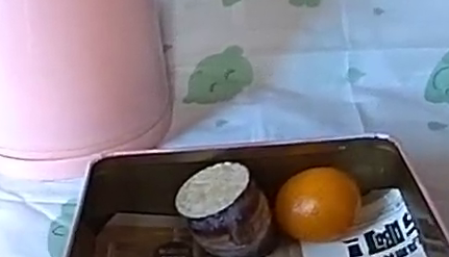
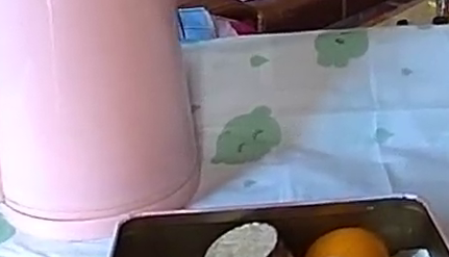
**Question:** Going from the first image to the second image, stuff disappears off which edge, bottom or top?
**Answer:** bottom

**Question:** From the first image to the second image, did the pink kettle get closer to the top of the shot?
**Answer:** no

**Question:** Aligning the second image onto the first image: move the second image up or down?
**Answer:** up

